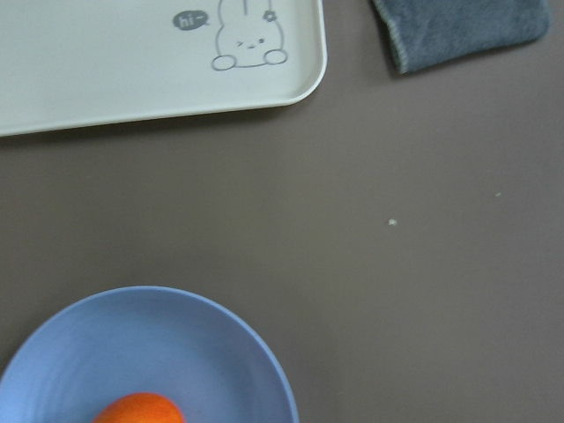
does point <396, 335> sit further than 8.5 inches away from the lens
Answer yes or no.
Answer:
yes
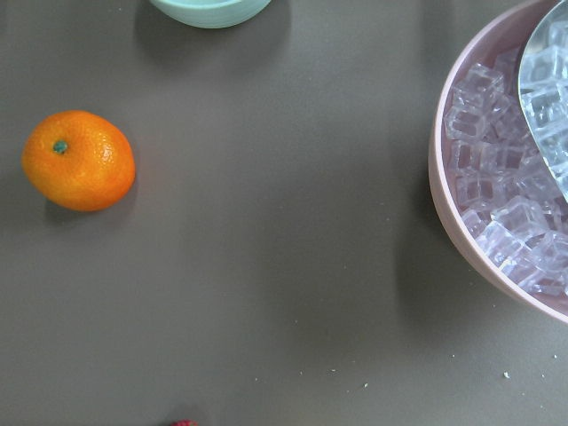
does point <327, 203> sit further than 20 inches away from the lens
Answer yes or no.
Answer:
no
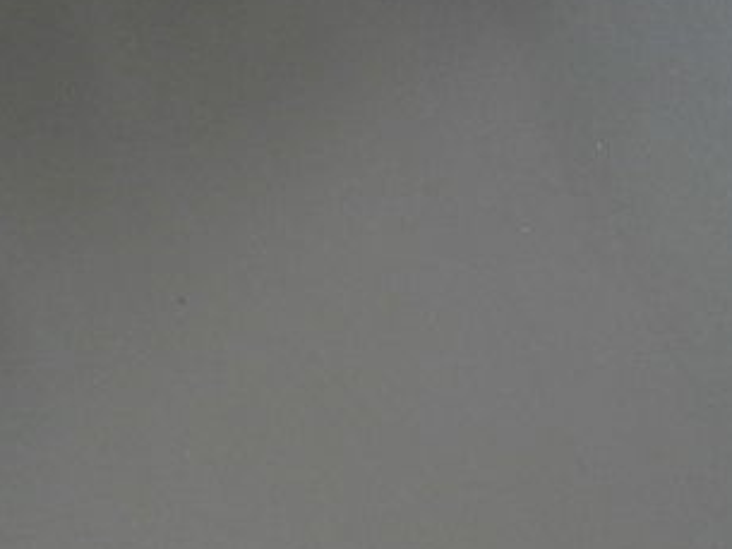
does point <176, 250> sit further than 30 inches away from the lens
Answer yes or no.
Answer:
no
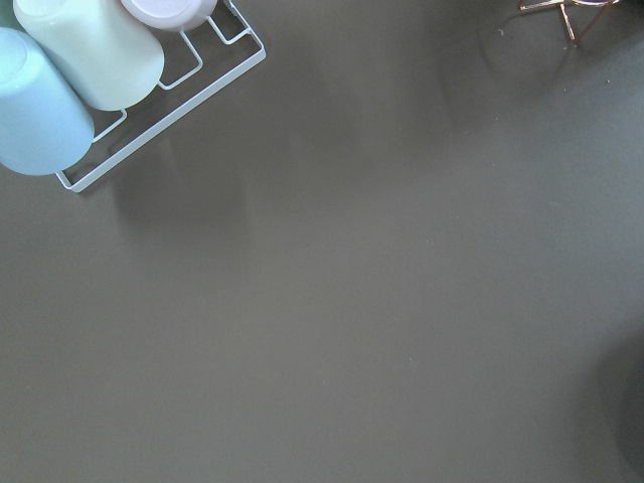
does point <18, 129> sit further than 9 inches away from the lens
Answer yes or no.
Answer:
yes
